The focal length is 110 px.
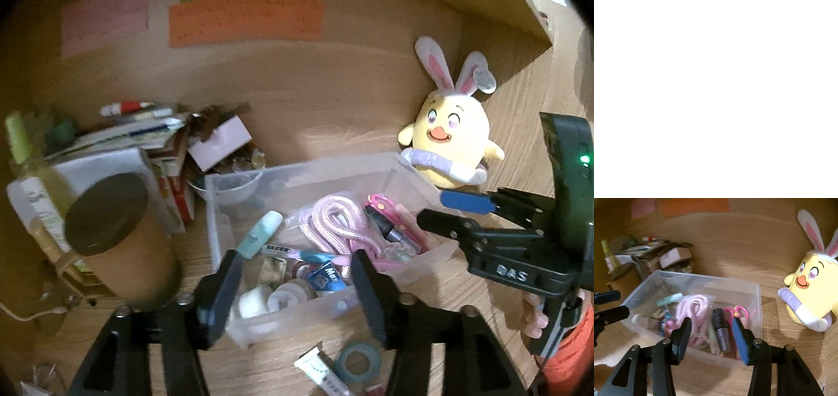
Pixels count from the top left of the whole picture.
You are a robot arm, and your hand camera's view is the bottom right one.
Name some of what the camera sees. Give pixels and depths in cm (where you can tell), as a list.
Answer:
- clear plastic bin [759, 303]
- teal bottle [670, 299]: 25.9 cm
- pink rope [694, 307]
- yellow bunny-eared plush [817, 289]
- dark tube [721, 328]: 19.3 cm

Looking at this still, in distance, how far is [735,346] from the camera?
0.597 ft

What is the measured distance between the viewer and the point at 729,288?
0.771ft

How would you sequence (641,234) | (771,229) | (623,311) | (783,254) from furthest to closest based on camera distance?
(641,234)
(783,254)
(771,229)
(623,311)

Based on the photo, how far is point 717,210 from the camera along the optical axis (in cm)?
21.4

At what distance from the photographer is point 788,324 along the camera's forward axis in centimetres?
22.0

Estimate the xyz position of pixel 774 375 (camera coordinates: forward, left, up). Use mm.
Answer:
(139, -110, -144)

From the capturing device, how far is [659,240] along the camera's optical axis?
0.29 m

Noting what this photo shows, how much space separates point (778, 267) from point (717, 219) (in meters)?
0.22

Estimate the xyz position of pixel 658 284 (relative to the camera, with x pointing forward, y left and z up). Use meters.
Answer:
(0.270, 0.158, 0.035)

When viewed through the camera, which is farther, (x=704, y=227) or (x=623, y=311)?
(x=704, y=227)

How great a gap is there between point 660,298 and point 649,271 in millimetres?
90

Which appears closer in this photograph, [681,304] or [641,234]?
[681,304]

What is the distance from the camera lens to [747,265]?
0.30 metres

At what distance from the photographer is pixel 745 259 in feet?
0.95

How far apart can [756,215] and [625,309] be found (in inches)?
12.72

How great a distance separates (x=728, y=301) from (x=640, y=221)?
437 mm

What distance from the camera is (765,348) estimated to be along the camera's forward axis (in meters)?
0.07
